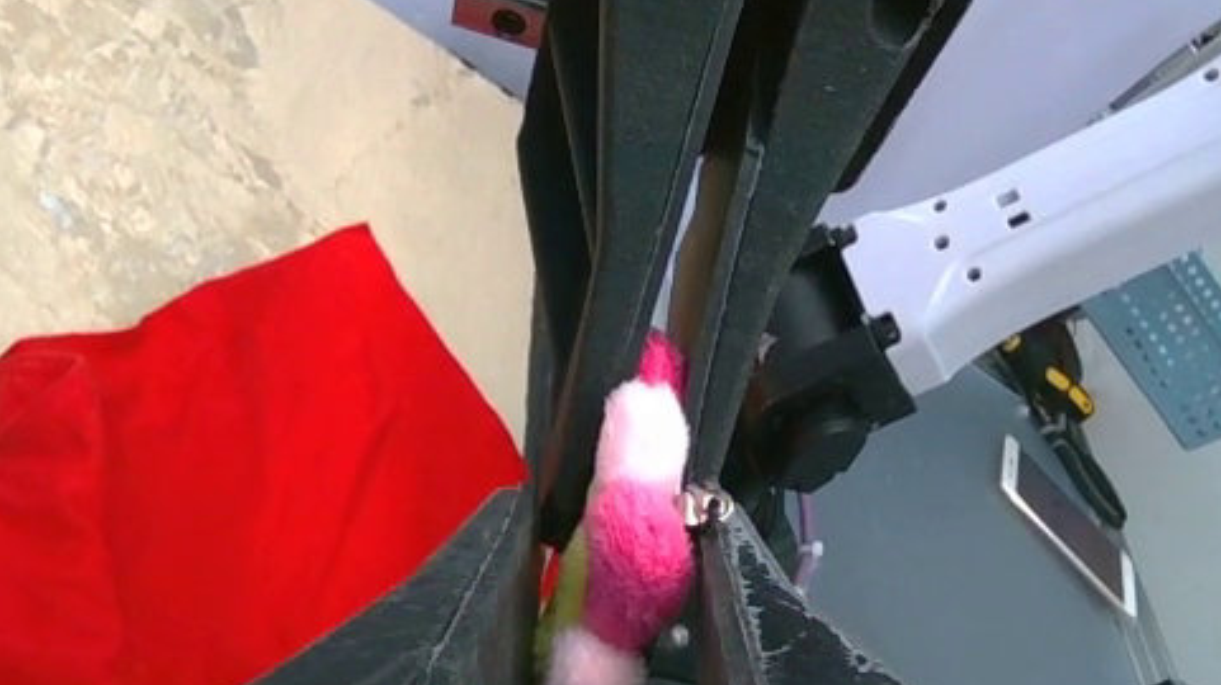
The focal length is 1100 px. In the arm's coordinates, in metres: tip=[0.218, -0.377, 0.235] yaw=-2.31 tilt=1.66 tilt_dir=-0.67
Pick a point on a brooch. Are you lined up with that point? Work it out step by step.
Brooch: at (630, 531)
Where the gripper would land if it went straight down: (620, 517)
Offset right in the image ≈ -0.010 m
Offset up in the image ≈ -0.016 m
Image right, in the arm's axes = (cos(yaw), sin(yaw)) = (cos(-2.31), sin(-2.31)) = (-0.674, -0.739)
Image up, in the arm's axes = (-sin(yaw), cos(yaw)) = (0.739, -0.674)
Move = offset right * image right + offset up * image up = -0.010 * (-0.674, -0.739) + (-0.016) * (0.739, -0.674) = (-0.005, 0.018) m
Goal = tip + move = (0.218, -0.377) + (-0.005, 0.018) = (0.213, -0.359) m
Distance to move = sqrt((-0.005)^2 + 0.018^2) = 0.019 m
Lined up (within 0.02 m)? 0.019 < 0.02, so yes
